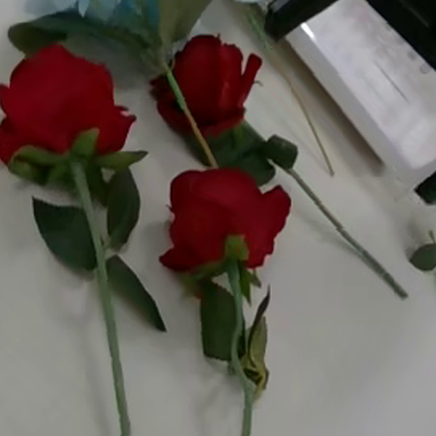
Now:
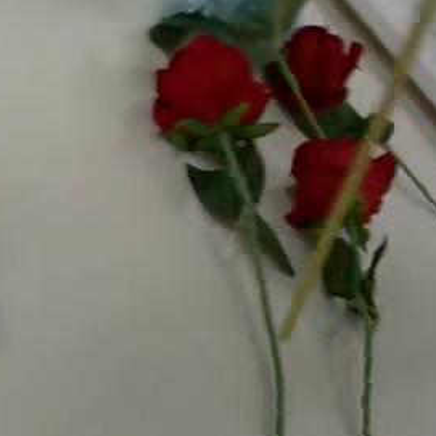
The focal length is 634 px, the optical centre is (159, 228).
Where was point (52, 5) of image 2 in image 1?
out of view
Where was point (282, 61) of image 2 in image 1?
[169, 75]
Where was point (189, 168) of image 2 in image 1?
[35, 204]
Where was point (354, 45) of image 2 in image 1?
[252, 58]
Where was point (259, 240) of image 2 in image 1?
[121, 291]
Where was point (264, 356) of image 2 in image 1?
out of view
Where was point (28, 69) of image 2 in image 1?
out of view
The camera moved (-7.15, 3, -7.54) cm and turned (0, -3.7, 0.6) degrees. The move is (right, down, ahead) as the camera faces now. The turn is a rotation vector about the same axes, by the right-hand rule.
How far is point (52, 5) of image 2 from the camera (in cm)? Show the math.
Match in image 1: out of view, so can't triangulate
Depth: about 47.3 cm
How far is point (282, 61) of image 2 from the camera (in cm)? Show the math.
Match in image 1: (169, 75)
Lens distortion: small
Without the rotation = (169, 75) rotated by (0, 3.7, -0.6) degrees = (208, 74)
Shift in x = 208 - 282 = -74 px
Pixels from centre = 208 - 159 = 49 px
Depth = (focal length * move right - pixels from centre * move ahead) / shift = (634 * (-7.15) - 49 * (-7.54)) / (-74) = (-4533.1 - (-369.46)) / (-74) = -4163.64 / (-74) = 56.3 cm
